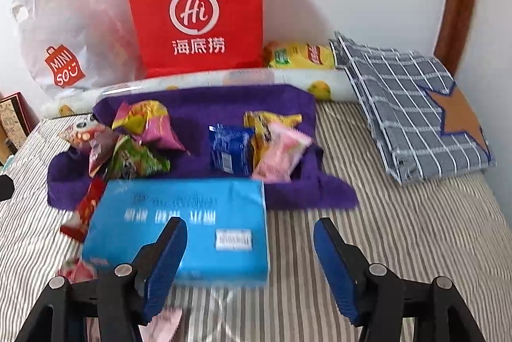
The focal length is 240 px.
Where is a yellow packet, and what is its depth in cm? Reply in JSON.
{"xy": [266, 121], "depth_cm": 28.7}
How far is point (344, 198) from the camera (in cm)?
25.5
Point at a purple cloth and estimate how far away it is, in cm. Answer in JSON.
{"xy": [198, 117], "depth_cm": 37.4}
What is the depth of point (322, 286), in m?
0.20
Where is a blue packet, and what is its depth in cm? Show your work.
Position in the image: (228, 147)
Endpoints: (210, 150), (253, 151)
Span in the image = √((253 - 210)² + (151 - 150)²) = 43 px
Physical span ≈ 5.0 cm
Distance = focal length × physical span / span in the image = 240 × 5.0 / 43 = 27.9 cm
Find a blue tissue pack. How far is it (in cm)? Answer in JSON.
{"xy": [214, 260], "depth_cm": 16.2}
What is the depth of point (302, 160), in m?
0.27
